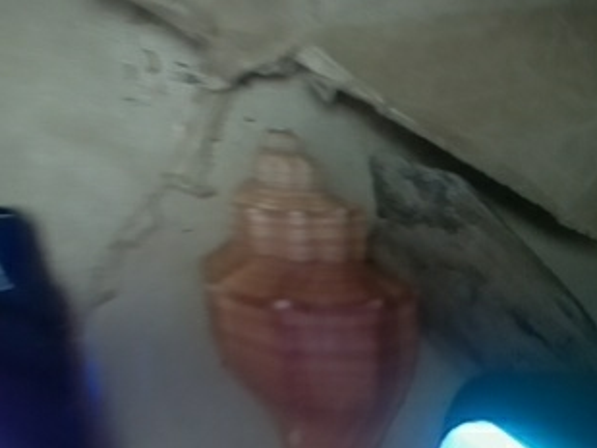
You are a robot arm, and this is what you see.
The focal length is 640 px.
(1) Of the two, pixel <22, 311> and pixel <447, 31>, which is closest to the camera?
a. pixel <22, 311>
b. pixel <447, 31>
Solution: a
